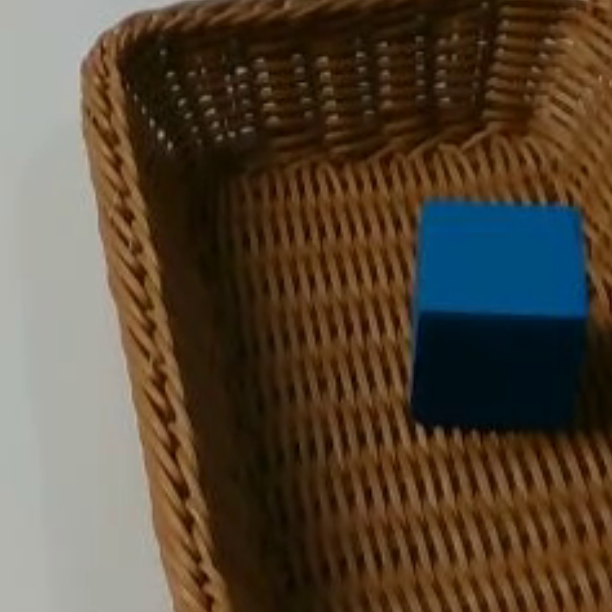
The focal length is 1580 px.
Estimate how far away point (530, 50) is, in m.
0.586
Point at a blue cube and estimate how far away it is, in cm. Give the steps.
Location: (499, 316)
Opposite edges: (497, 431), (504, 203)
Apparent size = sqrt((504 - 497)**2 + (431 - 203)**2) = 228 px
Physical size ~ 7.1 cm
Distance from the camera = focal length * physical size / apparent size = 1580 * 7.1 / 228 = 49.2 cm
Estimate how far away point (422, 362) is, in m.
0.483
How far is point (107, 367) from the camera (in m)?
0.543
